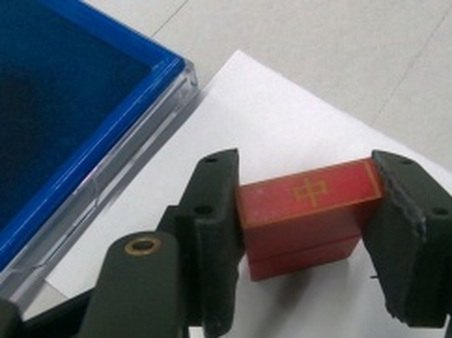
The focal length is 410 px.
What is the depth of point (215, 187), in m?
0.09
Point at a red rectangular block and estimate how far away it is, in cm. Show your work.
Position in the image: (309, 215)
Opposite edges: (243, 234), (380, 203)
Size in pixels = √((380 - 243)² + (234 - 203)²) = 140 px
Actual size ≈ 3.0 cm
Distance = focal length · actual size / size in pixels = 410 · 3.0 / 140 = 8.8 cm
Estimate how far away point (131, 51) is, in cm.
13.8
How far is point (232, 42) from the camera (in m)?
0.16
